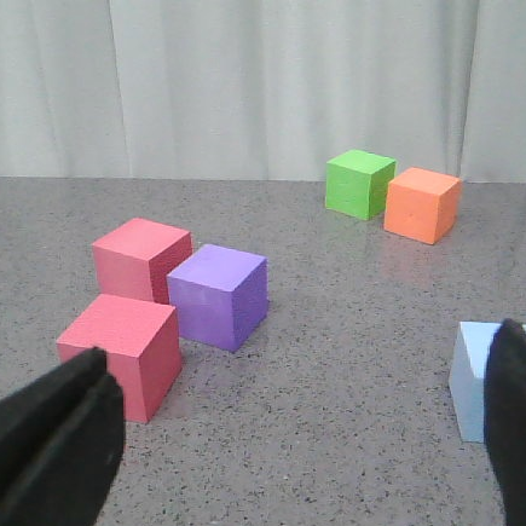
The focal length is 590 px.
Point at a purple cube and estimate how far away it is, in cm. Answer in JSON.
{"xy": [218, 289], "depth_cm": 45.8}
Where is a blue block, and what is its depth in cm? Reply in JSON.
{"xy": [477, 335], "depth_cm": 41.7}
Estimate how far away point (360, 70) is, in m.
0.729
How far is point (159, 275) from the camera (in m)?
0.505
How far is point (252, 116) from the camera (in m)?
0.755
